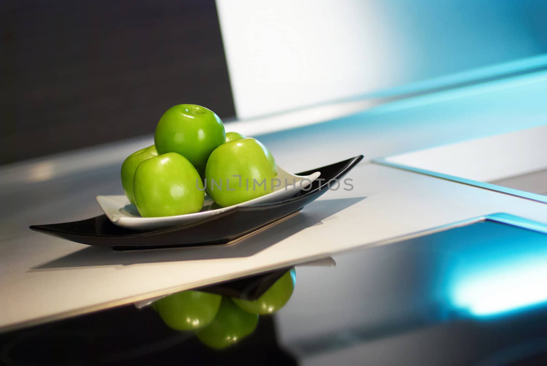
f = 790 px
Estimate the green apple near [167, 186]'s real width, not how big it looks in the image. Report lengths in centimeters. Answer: 7.5 centimeters
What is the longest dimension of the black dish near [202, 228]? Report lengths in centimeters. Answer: 34.6 centimeters
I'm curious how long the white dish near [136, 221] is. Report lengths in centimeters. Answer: 22.9 centimeters
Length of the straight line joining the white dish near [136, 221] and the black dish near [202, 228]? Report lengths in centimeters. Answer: 7.4 centimeters
